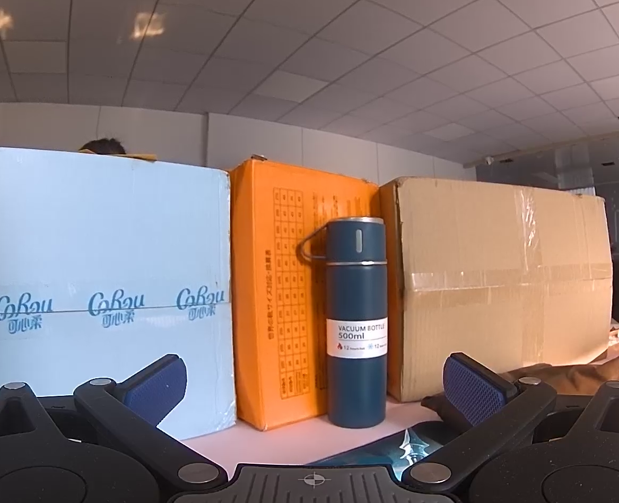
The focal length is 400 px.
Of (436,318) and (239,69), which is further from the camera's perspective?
(239,69)

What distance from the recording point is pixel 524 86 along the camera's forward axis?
10.412ft

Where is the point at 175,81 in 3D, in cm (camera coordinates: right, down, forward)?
(-123.1, -156.5, 326.1)

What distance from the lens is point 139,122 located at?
3726mm

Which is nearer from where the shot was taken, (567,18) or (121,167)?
(121,167)

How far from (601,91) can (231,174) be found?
13.766 ft

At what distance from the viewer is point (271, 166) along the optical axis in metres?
0.412

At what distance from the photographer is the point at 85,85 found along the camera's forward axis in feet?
9.945

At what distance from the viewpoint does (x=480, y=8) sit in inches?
84.66

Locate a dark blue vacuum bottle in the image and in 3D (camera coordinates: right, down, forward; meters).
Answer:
(357, 320), at (0.048, 0.069, 0.387)

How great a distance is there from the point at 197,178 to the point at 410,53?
3086mm

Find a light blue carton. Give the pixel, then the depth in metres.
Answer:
(50, 278), 0.275 metres

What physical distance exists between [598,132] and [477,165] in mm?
2153

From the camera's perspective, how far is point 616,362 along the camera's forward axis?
0.320 metres

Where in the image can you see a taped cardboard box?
(500, 283)

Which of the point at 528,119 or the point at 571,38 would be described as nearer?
the point at 571,38

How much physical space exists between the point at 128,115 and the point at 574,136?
539.7cm

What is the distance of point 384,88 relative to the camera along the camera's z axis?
3.551 m

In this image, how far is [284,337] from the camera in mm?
404

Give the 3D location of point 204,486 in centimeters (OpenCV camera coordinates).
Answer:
(-1.8, 3.9, 5.6)

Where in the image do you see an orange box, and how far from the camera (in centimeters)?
(278, 288), 40.4 centimeters
